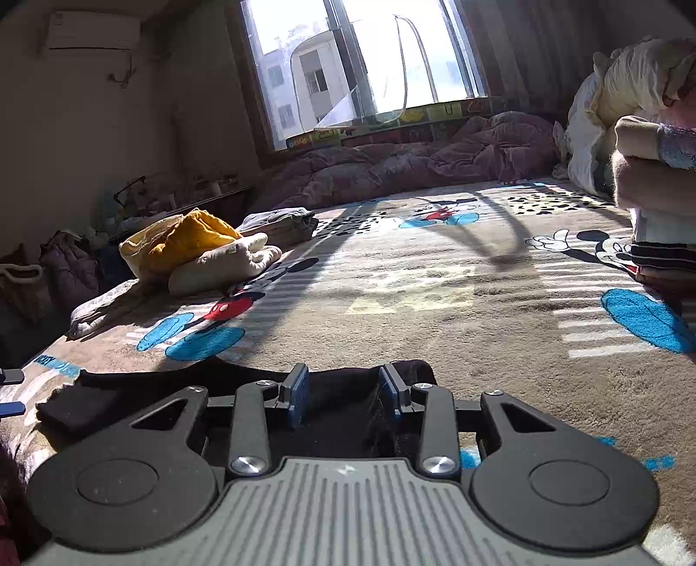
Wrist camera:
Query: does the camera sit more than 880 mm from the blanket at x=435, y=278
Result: Nope.
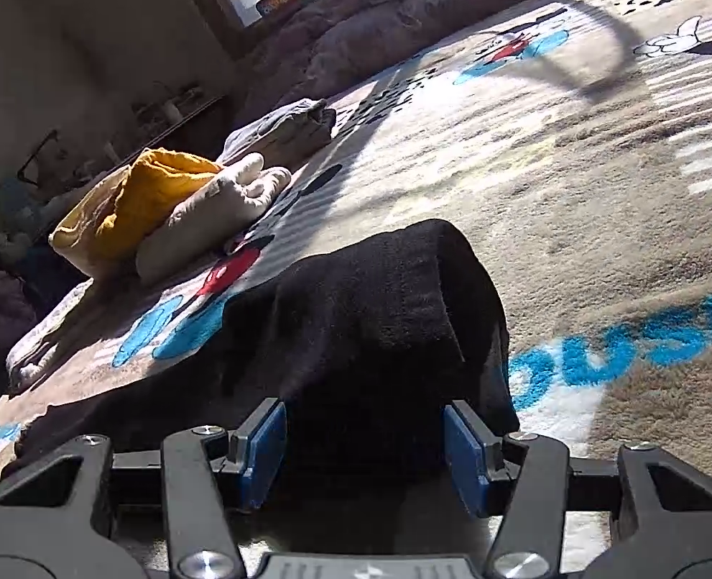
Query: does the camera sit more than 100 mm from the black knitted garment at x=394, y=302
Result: Yep.
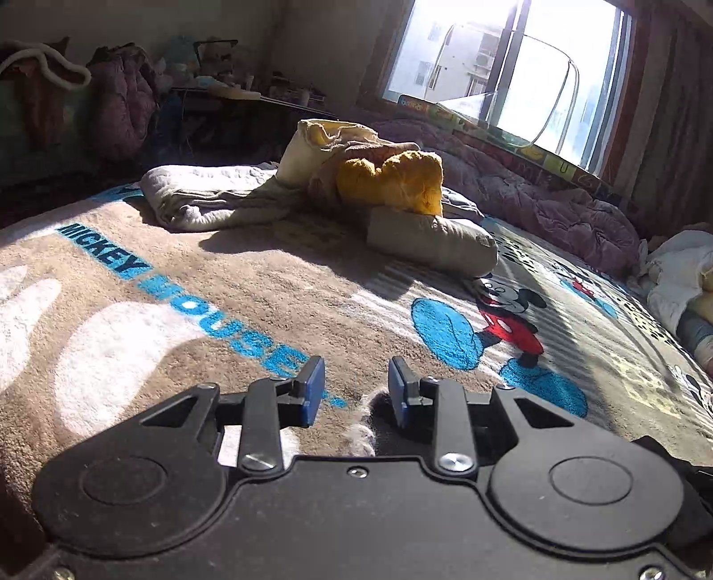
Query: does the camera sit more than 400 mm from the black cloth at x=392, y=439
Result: Nope.
